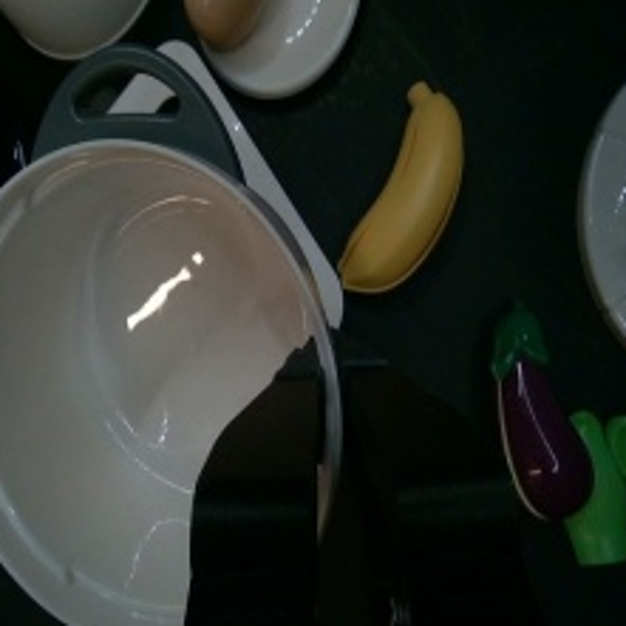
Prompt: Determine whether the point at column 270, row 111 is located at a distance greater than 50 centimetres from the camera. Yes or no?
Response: No

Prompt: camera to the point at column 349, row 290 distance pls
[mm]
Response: That's 247 millimetres.

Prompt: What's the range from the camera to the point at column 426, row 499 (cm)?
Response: Depth: 7.2 centimetres.

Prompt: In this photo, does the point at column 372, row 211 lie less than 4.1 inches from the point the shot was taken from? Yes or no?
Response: No

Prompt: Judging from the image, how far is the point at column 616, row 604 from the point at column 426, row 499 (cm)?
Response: Approximately 22.8 centimetres.

